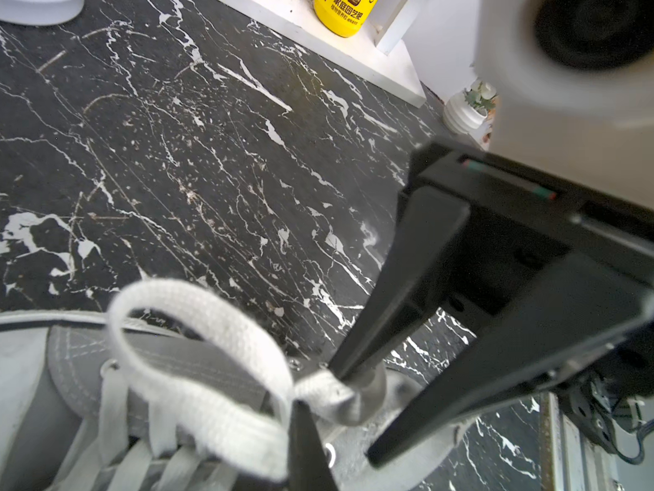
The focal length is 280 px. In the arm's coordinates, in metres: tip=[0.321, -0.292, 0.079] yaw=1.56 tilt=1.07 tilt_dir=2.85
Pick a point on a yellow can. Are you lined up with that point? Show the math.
Yellow can: pixel (344, 16)
Where the gripper would land if lowered vertically: (228, 408)
Gap right in the image ≈ 0.091 m
Gap up in the image ≈ 0.403 m
Image right, in the arm's axes = (cos(yaw), sin(yaw)) = (cos(1.56), sin(1.56)) = (0.011, 1.000)
Image up, in the arm's axes = (-sin(yaw), cos(yaw)) = (-1.000, 0.011)
Move = gap right · image right + gap up · image up = 0.091 · (0.011, 1.000) + 0.403 · (-1.000, 0.011) = (-0.402, 0.095) m
Target = tip + move = (0.321, -0.292) + (-0.402, 0.095) = (-0.081, -0.197) m
Length of the move = √((-0.402)² + 0.095²) = 0.413 m
Lined up (within 0.02 m)? 0.413 ≥ 0.02, so no
